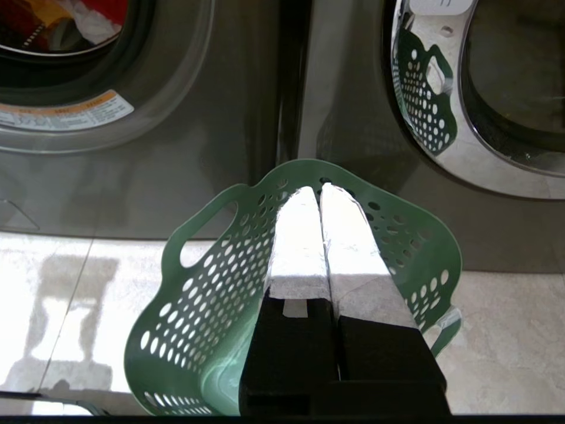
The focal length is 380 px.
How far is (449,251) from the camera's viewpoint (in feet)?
1.61

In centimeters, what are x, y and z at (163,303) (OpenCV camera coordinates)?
(-13.9, 10.7, 44.8)

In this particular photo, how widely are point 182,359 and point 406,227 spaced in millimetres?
371

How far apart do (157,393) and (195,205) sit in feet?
1.05

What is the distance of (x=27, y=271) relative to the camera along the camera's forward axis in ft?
2.43

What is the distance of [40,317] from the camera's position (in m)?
0.70

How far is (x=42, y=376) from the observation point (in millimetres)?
658

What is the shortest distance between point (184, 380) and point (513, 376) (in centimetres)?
56.4

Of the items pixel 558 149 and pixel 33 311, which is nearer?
pixel 558 149

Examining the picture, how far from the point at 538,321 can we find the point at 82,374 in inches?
32.94

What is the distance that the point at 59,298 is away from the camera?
720 mm

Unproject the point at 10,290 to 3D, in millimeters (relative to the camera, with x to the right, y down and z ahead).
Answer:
(-514, 147, 724)

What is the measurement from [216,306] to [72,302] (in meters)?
0.33

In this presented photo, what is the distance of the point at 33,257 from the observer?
0.75 meters

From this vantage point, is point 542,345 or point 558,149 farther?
point 542,345

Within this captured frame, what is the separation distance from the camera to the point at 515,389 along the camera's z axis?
2.147 feet

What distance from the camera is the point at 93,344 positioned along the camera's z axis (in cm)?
68.6

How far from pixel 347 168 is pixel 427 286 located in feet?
0.65

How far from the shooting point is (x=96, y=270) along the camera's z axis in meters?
0.75

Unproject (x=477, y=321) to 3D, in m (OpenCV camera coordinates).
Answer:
(0.366, 0.205, 0.710)
